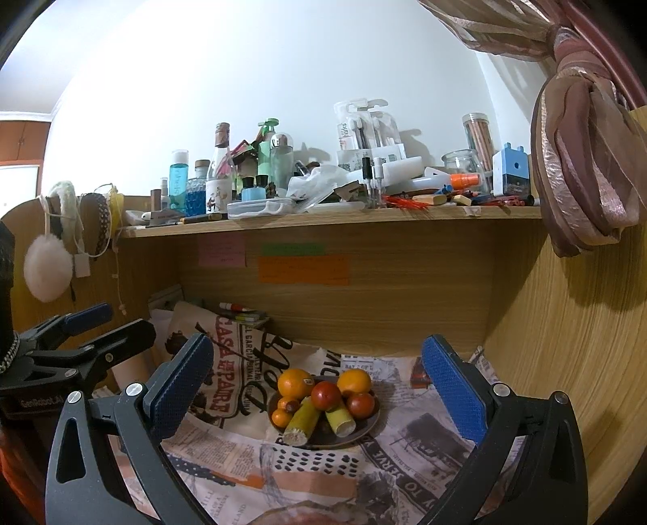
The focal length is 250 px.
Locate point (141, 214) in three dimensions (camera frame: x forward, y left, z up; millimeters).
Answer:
(438, 383, 116)

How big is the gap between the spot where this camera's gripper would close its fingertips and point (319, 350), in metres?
0.419

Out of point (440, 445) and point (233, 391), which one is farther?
point (233, 391)

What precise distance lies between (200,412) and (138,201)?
1.599ft

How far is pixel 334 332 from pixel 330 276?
0.131m

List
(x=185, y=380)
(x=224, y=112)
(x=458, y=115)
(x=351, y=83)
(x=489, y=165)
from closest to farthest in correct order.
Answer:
(x=185, y=380) < (x=489, y=165) < (x=458, y=115) < (x=351, y=83) < (x=224, y=112)

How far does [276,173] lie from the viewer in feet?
1.317

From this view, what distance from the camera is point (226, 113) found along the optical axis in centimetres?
53.0

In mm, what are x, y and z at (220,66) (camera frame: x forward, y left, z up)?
(505, 279, 580)

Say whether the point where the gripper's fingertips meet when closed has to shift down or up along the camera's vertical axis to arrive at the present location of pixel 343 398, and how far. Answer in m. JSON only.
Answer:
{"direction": "down", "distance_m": 0.192}

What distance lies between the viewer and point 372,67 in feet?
1.395

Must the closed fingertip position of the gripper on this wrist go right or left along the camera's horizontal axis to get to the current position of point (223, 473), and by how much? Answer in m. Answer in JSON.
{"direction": "left", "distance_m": 0.131}

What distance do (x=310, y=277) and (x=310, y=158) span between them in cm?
25.8

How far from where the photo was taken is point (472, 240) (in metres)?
0.429

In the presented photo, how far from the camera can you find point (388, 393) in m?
0.443

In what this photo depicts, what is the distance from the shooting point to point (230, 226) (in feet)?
1.055

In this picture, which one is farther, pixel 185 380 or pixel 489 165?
pixel 489 165

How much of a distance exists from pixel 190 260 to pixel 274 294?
26.0 centimetres

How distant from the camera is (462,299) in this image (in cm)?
45.5

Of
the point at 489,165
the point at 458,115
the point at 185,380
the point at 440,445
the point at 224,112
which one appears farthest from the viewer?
the point at 224,112

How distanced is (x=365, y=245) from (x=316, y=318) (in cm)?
19.4

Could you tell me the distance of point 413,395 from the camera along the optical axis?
419mm

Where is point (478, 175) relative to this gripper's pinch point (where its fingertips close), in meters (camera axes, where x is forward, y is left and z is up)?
(0.130, -0.208, 0.156)

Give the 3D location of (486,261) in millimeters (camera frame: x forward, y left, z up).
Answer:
(426, -346, 13)

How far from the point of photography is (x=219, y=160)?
36.3 centimetres

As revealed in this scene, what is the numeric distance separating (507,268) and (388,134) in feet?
1.087

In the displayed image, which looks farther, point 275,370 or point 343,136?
point 275,370
